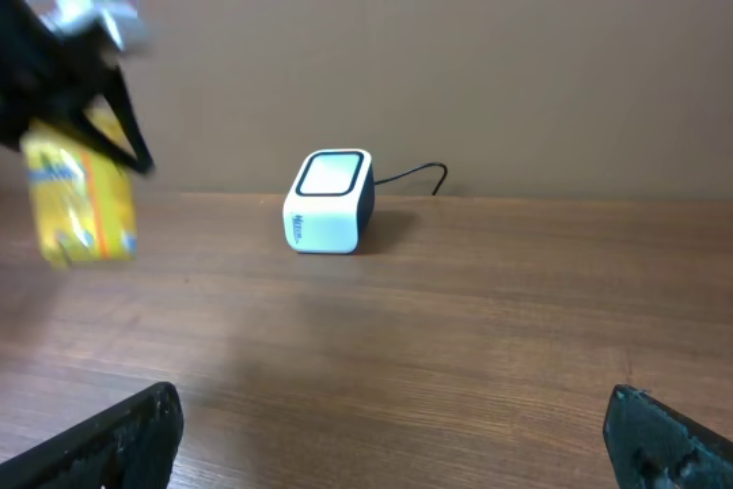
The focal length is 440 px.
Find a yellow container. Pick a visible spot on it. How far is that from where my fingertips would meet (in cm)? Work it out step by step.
Where the fingertips would meet: at (392, 404), depth ~ 9.5 cm
Yellow container: at (79, 184), depth ~ 28.7 cm
Ahead = object depth - fingertip depth = 28.7 - 9.5 = 19.2 cm
Right of the fingertips ~ -20.7 cm
Down from the fingertips ~ -7.4 cm
Straight-line distance = sqrt(ahead**2 + right**2 + down**2) = sqrt(19.2**2 + (-20.7)**2 + (-7.4)**2) = 29.2 cm
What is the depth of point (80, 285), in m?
0.508
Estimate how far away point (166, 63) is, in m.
0.659
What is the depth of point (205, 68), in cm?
64.8
